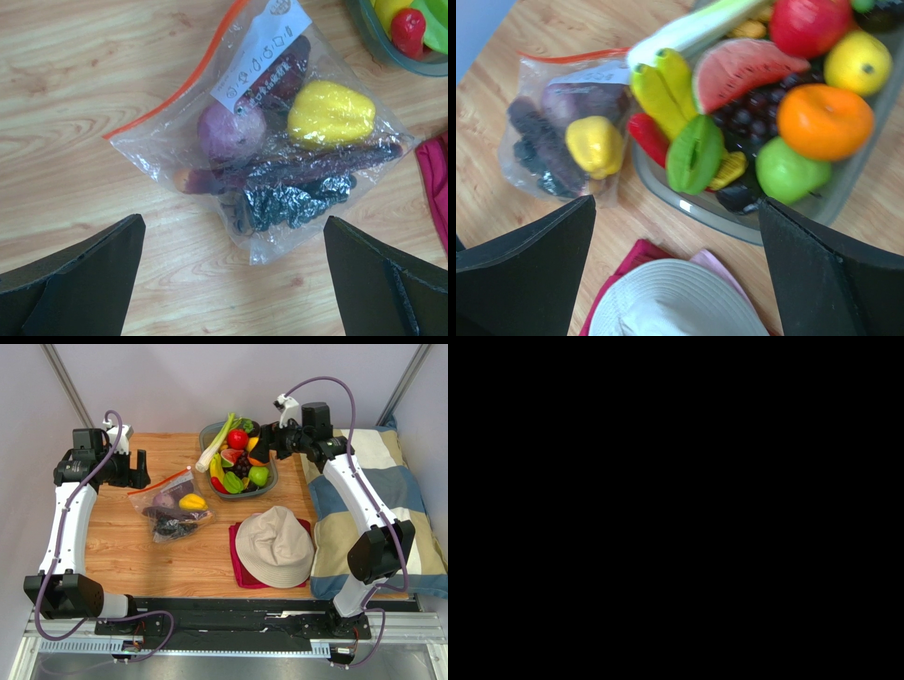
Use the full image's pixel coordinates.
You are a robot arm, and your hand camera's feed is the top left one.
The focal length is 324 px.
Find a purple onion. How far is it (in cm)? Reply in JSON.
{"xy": [231, 133], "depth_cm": 32.8}
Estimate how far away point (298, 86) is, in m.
0.33
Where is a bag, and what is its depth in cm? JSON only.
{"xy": [271, 149], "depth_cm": 33.4}
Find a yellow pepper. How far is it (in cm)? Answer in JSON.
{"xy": [330, 111], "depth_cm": 32.9}
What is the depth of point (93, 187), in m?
0.38
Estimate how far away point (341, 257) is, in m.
0.13
